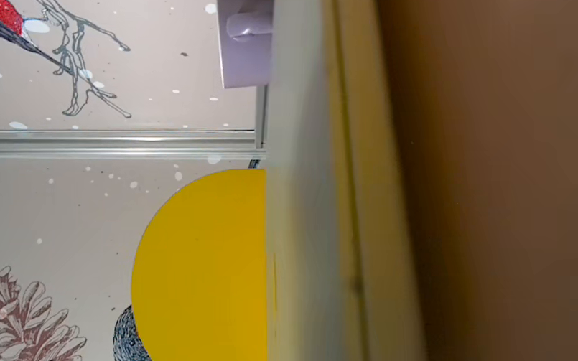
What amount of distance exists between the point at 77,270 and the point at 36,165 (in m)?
0.198

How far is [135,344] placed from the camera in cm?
79.0

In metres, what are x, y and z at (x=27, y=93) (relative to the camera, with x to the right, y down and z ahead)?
(-0.407, -0.127, 0.722)

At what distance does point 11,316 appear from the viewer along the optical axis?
0.782 metres

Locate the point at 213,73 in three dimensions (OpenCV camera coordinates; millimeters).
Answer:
(-114, -151, 711)

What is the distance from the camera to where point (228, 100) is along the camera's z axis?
2.570 feet

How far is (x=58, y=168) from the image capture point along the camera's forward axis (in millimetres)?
848

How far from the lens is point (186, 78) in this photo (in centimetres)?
71.6

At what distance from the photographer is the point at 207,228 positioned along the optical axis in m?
0.447

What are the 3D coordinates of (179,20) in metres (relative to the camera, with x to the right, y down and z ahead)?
(-0.140, -0.191, 0.598)

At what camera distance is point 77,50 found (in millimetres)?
633

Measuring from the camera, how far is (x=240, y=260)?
1.446ft

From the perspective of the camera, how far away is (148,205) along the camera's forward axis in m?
0.849

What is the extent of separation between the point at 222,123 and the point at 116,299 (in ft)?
1.086
